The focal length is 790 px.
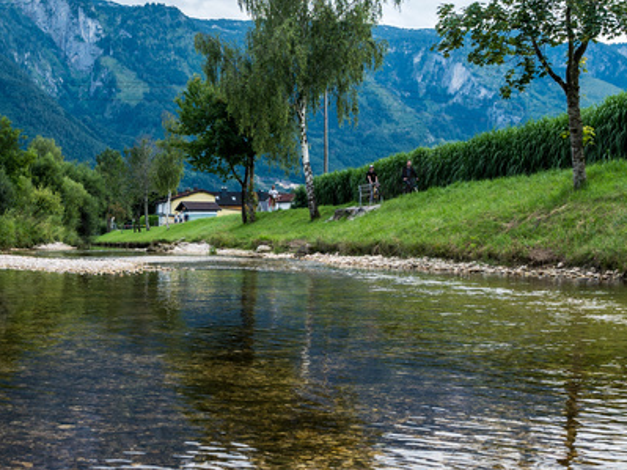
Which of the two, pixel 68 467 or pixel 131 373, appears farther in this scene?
pixel 131 373

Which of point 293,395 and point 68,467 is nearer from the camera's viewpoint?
point 68,467

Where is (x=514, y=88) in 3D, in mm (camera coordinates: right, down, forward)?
(6212, -4614, 26943)

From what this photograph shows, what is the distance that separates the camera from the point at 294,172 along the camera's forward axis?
4621 centimetres

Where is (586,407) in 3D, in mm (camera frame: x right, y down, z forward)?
(1829, 1197, 5761)

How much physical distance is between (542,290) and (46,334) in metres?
10.2

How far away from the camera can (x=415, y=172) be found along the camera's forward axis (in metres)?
42.9

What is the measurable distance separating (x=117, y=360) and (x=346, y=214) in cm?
3534

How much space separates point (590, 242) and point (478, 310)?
30.7ft

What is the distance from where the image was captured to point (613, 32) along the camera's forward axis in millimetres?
25710

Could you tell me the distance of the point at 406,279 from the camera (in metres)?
19.6

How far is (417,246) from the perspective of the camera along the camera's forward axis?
90.2 feet

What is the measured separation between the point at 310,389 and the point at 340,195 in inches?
1955

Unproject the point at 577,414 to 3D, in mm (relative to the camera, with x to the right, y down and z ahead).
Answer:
(1705, 1198, 5553)

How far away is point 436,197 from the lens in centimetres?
3603

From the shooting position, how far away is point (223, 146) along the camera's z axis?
189 ft

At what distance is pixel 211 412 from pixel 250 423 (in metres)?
0.39

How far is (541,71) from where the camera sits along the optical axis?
26.7 meters

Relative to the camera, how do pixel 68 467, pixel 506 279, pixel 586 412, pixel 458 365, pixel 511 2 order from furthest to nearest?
pixel 511 2, pixel 506 279, pixel 458 365, pixel 586 412, pixel 68 467

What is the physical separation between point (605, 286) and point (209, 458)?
14.1 metres

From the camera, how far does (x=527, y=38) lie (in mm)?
26617

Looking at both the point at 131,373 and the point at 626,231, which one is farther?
the point at 626,231

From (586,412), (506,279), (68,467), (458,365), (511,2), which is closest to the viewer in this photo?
(68,467)
